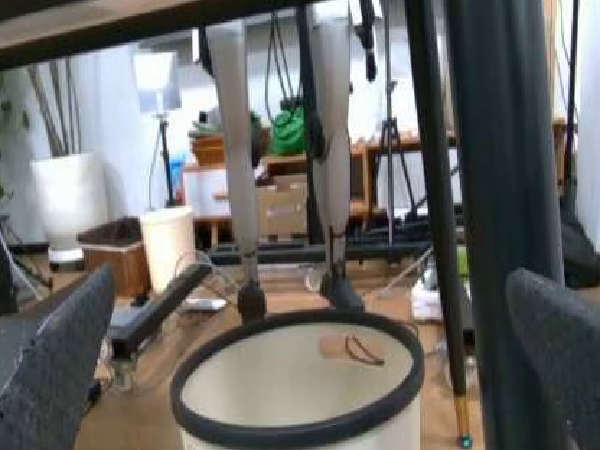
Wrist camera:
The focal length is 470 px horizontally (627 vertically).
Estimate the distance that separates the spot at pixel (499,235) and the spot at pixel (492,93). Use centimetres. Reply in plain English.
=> In the real scene, the spot at pixel (499,235) and the spot at pixel (492,93) are separated by 5.4 cm, point to point.
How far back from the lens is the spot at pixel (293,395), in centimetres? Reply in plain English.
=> The z-distance from the camera to the spot at pixel (293,395) is 52.3 cm.
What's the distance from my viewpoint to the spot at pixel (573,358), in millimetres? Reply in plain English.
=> In camera coordinates, the spot at pixel (573,358) has a depth of 93 mm.
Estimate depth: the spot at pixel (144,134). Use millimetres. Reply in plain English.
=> From the lens, the spot at pixel (144,134) is about 2792 mm away.
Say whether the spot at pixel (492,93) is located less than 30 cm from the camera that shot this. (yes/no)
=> yes
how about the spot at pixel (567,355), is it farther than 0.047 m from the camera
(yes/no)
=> yes
